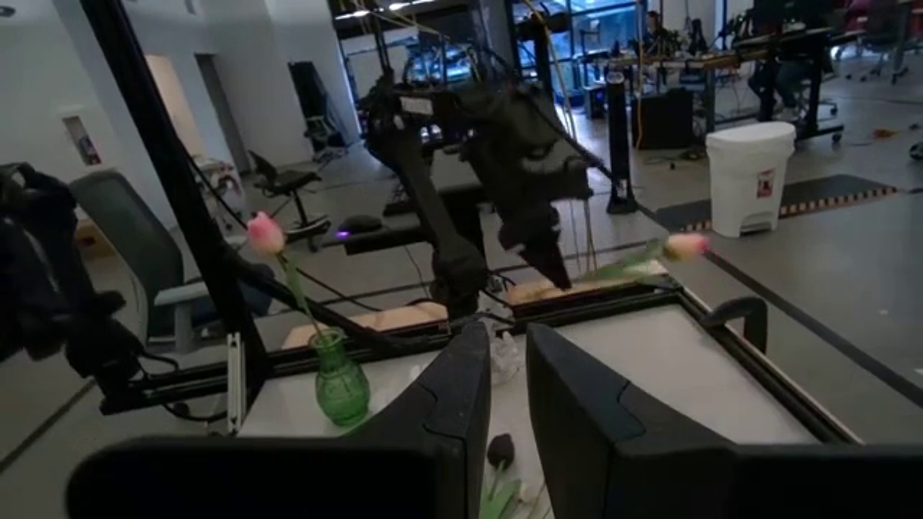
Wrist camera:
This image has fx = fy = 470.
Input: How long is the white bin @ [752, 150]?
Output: About 2.1 feet
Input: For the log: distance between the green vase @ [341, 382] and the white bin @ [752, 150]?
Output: About 9.2 feet
